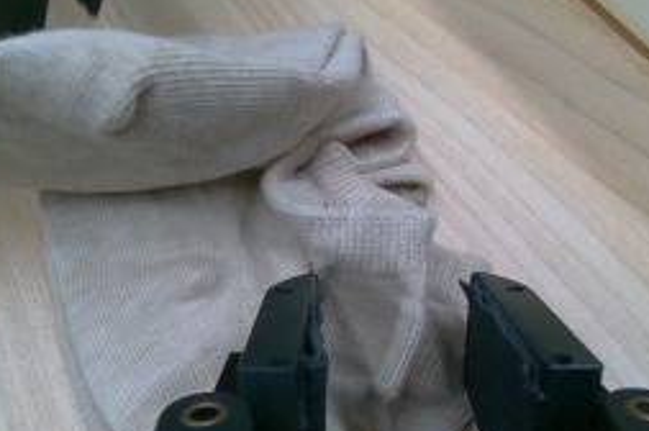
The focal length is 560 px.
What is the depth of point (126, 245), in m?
0.106
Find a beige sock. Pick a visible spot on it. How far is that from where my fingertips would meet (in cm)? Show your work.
Where the fingertips would meet: at (392, 314), depth ≈ 11.2 cm
Beige sock: at (252, 124), depth ≈ 9.5 cm
Ahead = object depth - fingertip depth = 9.5 - 11.2 = -1.7 cm
Right of the fingertips ≈ -2.5 cm
Down from the fingertips ≈ -3.3 cm
Distance = √(ahead² + right² + down²) = √((-1.7)² + (-2.5)² + (-3.3)²) = 4.5 cm
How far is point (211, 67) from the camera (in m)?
0.086
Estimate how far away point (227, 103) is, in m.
0.089
